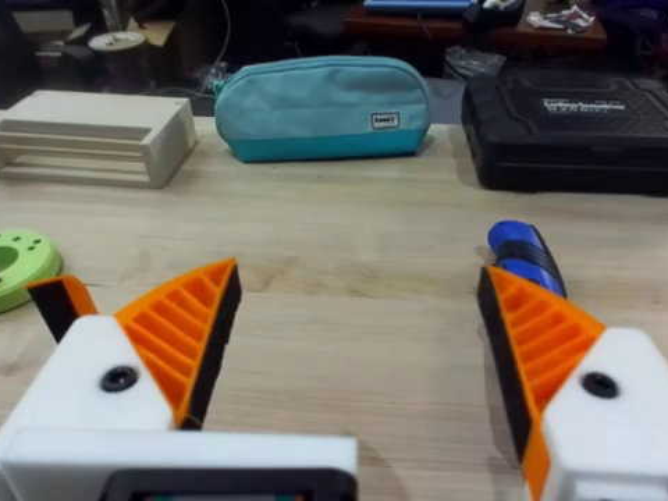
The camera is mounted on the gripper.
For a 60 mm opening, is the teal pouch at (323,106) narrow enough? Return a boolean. false
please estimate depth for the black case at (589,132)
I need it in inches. Roughly 19.3 in.
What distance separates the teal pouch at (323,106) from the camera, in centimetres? I'd estimate 54.5 cm.
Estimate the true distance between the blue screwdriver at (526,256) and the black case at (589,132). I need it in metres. I'd say 0.184 m.
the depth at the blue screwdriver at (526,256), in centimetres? 38.5 cm from the camera.
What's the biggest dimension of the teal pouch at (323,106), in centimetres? It comes to about 23.6 cm.
